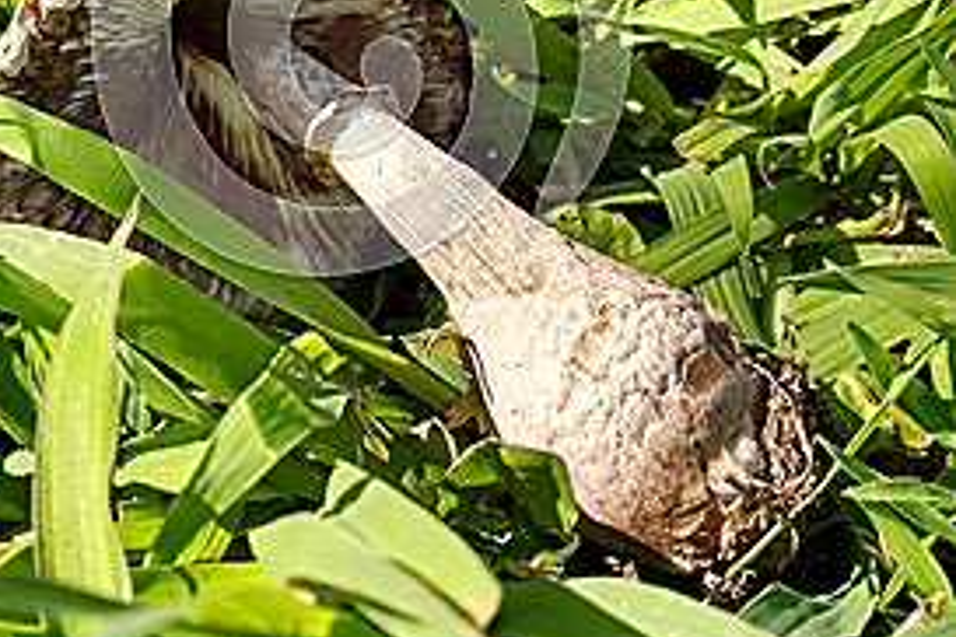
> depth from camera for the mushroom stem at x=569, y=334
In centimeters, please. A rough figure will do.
33
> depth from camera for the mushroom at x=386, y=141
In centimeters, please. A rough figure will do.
36
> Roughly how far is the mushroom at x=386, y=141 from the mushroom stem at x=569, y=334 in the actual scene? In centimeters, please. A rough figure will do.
4
